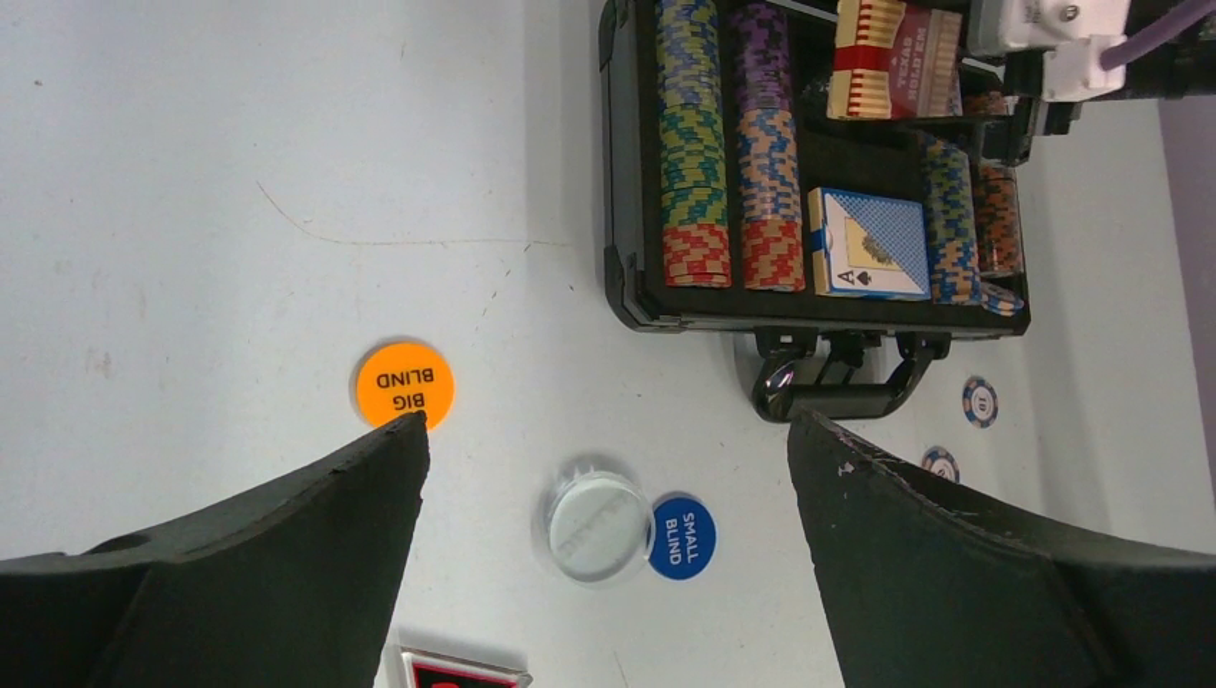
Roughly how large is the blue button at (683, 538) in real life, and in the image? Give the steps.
True size: about 5.0 cm
Opposite edges: (680, 580), (688, 496)
Apparent size = sqrt((688 - 680)^2 + (580 - 496)^2) = 84 px
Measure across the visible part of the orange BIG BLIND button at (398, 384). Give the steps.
True size: about 4.8 cm
Opposite edges: (356, 382), (453, 387)
Apparent size = sqrt((453 - 356)^2 + (387 - 382)^2) = 97 px
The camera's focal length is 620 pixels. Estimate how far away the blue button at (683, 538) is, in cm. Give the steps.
Depth = focal length * true size / apparent size = 620 * 5.0 / 84 = 36.9 cm
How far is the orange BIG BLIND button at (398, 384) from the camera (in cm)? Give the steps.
Depth = focal length * true size / apparent size = 620 * 4.8 / 97 = 30.7 cm
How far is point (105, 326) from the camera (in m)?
0.27
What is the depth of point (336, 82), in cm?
32.3
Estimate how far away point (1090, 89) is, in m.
0.23
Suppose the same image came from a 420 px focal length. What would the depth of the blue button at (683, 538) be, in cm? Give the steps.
Depth = focal length * true size / apparent size = 420 * 5.0 / 84 = 25.0 cm
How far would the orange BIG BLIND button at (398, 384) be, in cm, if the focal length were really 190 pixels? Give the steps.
Depth = focal length * true size / apparent size = 190 * 4.8 / 97 = 9.4 cm
